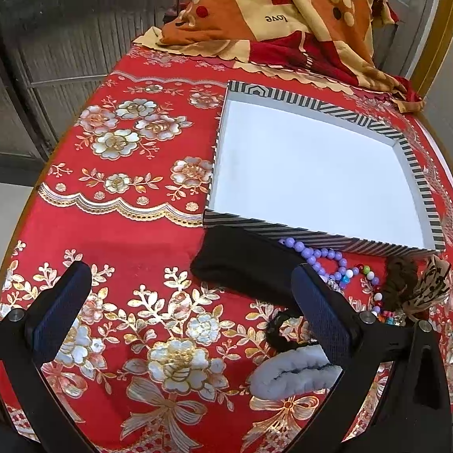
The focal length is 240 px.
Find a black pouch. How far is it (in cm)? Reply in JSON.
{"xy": [241, 264], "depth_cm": 18.8}
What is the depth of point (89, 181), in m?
0.265
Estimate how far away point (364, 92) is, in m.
0.426
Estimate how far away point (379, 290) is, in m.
0.192
